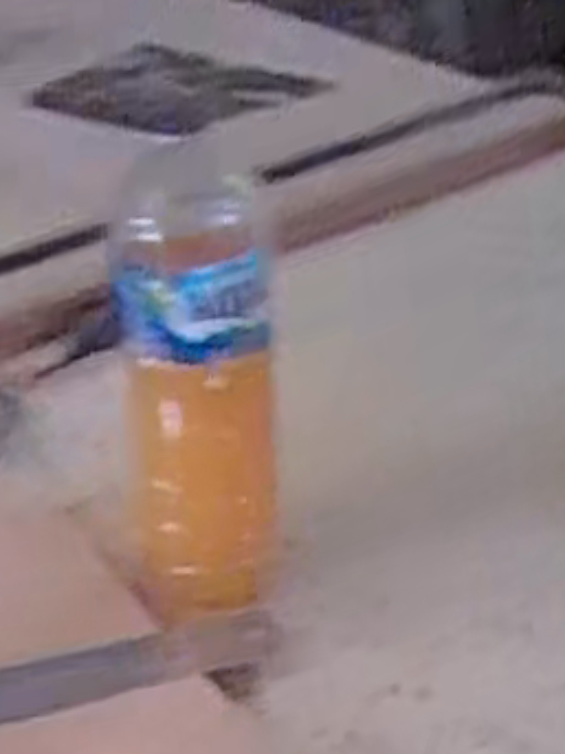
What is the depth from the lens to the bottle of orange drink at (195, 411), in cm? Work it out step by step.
Edges: (176, 141), (216, 617)
Actual span across the view ≈ 26.8 cm
Span in pixels = √((216 - 176)² + (617 - 141)²) = 478 px
Focal length ≈ 1380 px
Depth = focal length · actual span / span in pixels = 1380 · 26.8 / 478 = 77.4 cm
